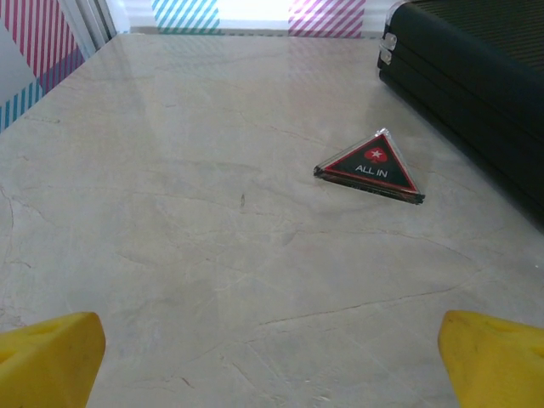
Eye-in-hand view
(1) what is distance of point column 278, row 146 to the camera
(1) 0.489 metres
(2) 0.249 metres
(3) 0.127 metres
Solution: 2
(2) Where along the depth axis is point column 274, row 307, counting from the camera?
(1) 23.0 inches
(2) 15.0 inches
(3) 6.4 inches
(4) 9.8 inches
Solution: 3
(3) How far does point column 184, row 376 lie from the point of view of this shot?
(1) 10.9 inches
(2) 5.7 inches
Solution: 2
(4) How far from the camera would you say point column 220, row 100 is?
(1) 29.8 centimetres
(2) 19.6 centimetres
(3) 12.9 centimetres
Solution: 1
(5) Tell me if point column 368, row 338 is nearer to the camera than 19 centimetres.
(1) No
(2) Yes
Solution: 2
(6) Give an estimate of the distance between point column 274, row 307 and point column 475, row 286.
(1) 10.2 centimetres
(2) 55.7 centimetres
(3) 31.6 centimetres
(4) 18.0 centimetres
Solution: 1
